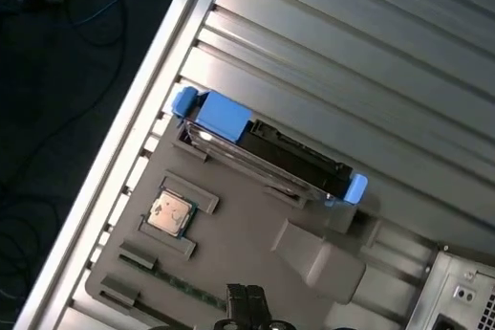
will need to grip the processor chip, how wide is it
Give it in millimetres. I'd put it at 35 mm.
